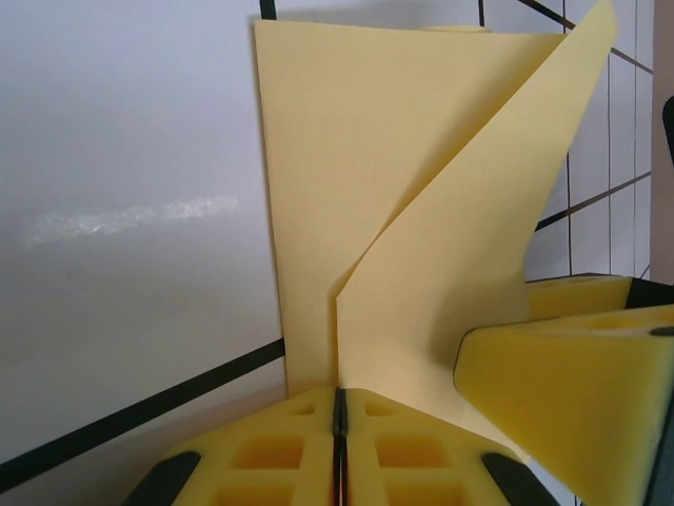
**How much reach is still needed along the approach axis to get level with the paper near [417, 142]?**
Looks like 0.038 metres.

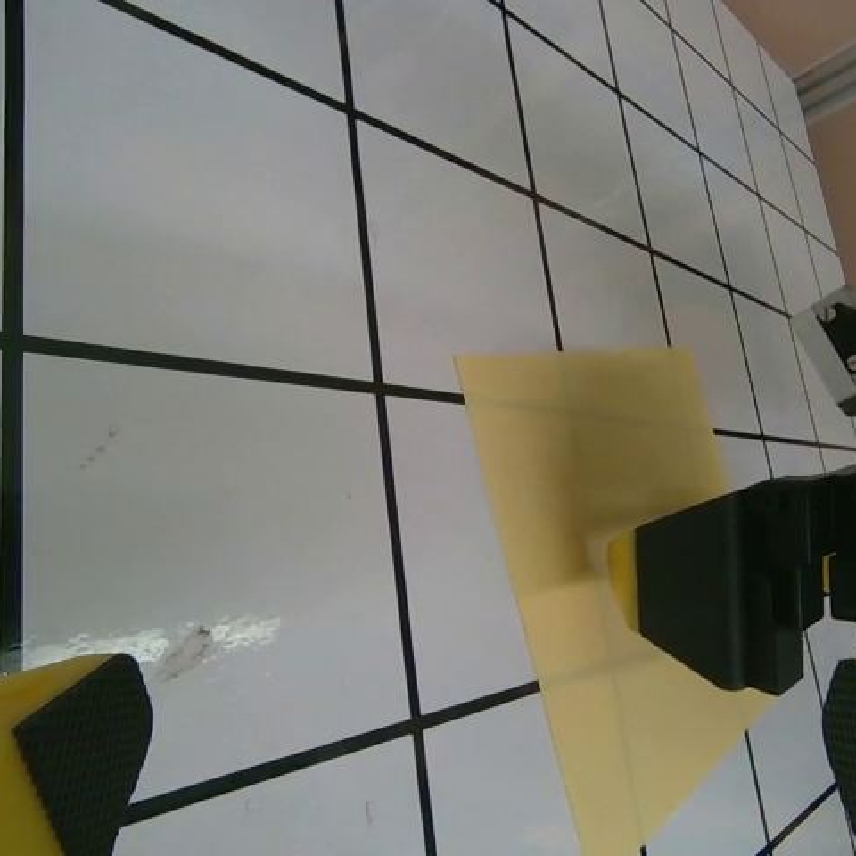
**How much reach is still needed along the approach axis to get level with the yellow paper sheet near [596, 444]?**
Looks like 0.198 metres.

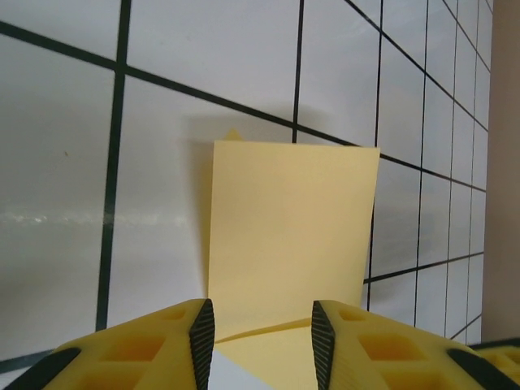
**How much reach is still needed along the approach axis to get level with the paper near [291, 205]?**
Looks like 0.080 metres.

